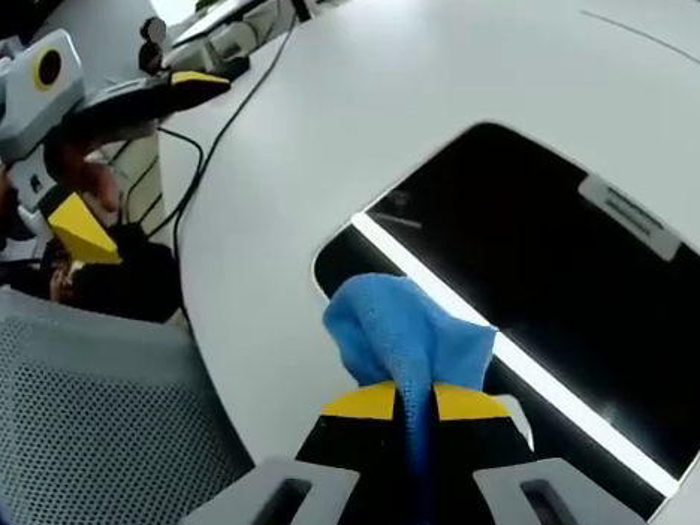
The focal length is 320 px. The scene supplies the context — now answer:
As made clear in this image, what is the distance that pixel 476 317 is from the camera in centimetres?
13.4

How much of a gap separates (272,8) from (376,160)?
99.4 centimetres

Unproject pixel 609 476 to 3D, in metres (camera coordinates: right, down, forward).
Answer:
(0.102, 0.095, 0.075)

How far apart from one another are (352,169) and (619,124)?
20.6 centimetres

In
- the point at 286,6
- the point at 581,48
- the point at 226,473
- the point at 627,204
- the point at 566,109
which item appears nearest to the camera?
the point at 627,204

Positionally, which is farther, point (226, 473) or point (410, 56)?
point (410, 56)

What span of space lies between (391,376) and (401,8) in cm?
53.0

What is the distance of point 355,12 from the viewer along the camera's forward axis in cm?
43.9

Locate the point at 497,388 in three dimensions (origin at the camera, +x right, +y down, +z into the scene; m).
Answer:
(0.060, 0.055, 0.116)

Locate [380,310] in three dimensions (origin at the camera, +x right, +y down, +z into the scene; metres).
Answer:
(0.012, 0.019, 0.123)

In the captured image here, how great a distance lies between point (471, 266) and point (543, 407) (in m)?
0.076

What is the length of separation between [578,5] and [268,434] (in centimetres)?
61.6

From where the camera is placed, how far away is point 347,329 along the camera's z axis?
137 mm

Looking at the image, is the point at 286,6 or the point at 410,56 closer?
the point at 410,56

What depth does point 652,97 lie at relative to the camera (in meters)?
0.145

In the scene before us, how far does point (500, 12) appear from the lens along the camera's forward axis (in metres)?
0.287

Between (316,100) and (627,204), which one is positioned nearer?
(627,204)

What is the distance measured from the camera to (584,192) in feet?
0.451

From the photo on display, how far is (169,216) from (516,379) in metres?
0.323

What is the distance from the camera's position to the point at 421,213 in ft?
0.566

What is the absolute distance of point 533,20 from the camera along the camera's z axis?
0.256 m

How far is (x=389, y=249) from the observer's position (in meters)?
0.169

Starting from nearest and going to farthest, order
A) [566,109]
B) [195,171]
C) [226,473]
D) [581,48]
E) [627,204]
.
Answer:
[627,204]
[226,473]
[566,109]
[581,48]
[195,171]
